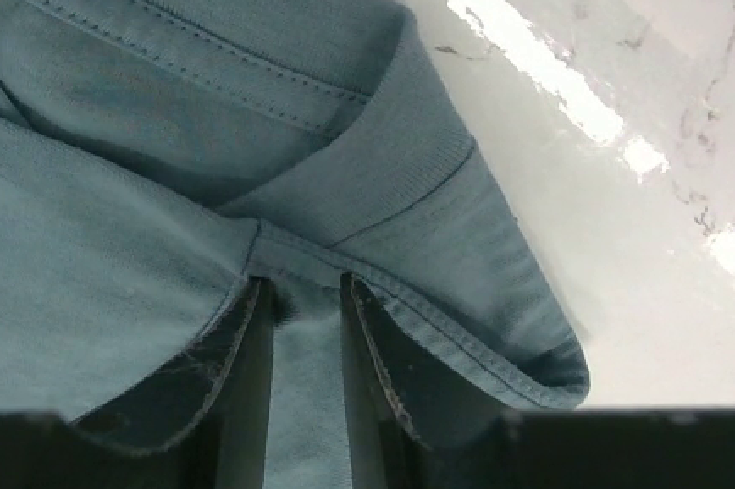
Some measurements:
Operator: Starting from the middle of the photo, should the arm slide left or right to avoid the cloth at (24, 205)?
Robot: right
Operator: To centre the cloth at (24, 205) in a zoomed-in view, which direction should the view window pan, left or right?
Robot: left
